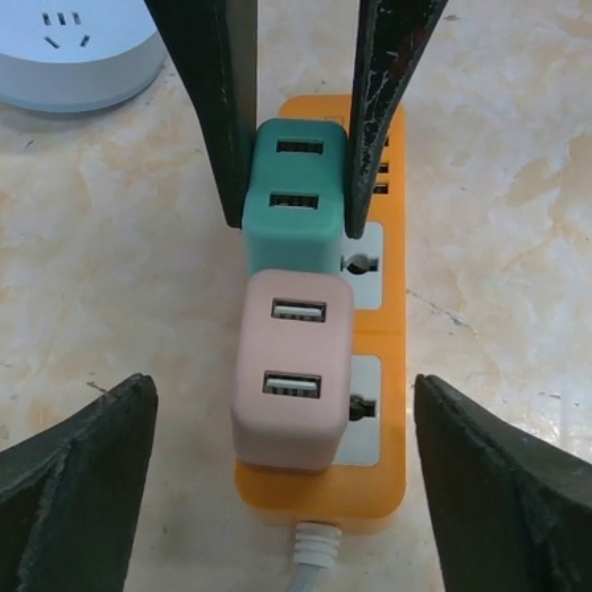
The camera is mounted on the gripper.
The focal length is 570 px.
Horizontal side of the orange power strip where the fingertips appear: left
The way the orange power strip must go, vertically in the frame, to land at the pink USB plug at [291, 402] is up.
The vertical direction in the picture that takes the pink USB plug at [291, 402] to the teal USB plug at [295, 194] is up.
